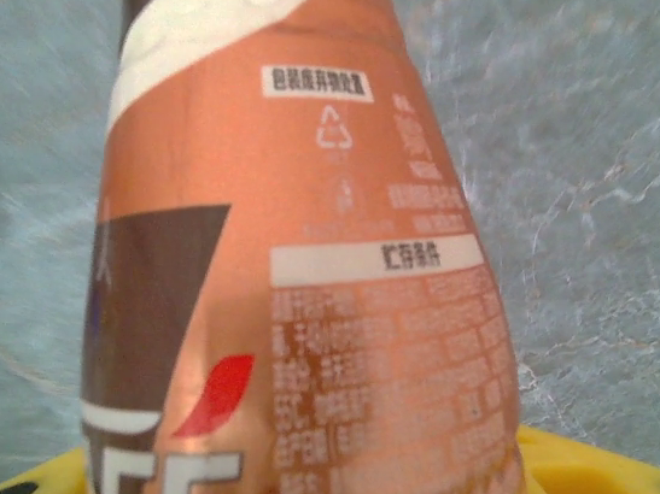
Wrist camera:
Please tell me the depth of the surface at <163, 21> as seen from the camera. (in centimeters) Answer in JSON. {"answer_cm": 6.2}
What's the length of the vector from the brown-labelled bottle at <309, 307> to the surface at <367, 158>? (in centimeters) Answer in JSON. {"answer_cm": 2.1}
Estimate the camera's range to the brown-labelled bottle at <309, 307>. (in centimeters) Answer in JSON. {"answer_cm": 5.1}
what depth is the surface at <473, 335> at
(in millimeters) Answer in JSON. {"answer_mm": 60}
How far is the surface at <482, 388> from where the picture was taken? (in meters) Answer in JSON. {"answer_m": 0.058}
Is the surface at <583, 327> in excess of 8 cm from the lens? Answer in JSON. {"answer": true}
